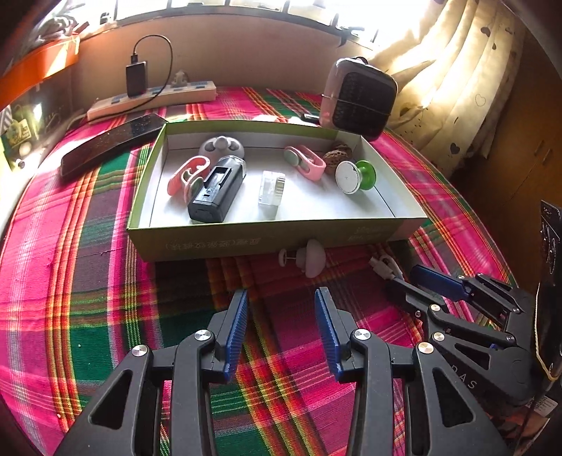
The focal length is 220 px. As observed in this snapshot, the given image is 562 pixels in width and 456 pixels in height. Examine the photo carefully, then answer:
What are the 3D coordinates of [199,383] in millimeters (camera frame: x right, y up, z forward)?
(-25, -45, 53)

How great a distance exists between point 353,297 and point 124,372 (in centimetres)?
14.5

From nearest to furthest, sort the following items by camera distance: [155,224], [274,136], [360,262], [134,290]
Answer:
1. [134,290]
2. [155,224]
3. [360,262]
4. [274,136]

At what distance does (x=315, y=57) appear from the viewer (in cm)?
40.8

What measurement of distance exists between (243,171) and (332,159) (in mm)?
96

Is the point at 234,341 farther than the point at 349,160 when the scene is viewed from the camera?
No

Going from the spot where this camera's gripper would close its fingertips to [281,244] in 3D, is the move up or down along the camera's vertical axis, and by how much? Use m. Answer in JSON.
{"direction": "up", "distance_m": 0.031}

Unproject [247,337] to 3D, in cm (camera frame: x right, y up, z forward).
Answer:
(-2.0, -5.8, 11.6)

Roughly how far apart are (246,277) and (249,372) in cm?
6.1

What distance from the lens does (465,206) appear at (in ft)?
1.018

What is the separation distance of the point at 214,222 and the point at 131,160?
0.467ft

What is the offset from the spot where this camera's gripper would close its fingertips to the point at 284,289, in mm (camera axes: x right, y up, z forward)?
(2, 1, 10)

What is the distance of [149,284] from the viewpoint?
12.0cm

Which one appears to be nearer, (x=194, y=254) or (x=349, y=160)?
(x=194, y=254)

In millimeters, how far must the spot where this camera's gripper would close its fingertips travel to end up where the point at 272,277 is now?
17

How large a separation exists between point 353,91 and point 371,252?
9.40 inches

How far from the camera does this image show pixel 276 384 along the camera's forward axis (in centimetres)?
10.2

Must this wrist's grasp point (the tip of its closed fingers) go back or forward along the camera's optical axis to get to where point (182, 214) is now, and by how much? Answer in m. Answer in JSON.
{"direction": "forward", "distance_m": 0.025}

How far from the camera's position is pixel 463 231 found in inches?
9.79

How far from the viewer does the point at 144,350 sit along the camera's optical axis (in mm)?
63

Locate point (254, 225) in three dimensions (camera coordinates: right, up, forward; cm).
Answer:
(-1.5, 0.8, 12.1)

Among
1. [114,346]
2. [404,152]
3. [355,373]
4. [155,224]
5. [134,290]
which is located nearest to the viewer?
[355,373]

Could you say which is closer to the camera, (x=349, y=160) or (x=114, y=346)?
(x=114, y=346)

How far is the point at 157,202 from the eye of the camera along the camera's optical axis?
0.511ft

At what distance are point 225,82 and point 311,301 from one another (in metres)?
0.527

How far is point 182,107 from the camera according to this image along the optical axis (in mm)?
285

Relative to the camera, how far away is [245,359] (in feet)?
0.355
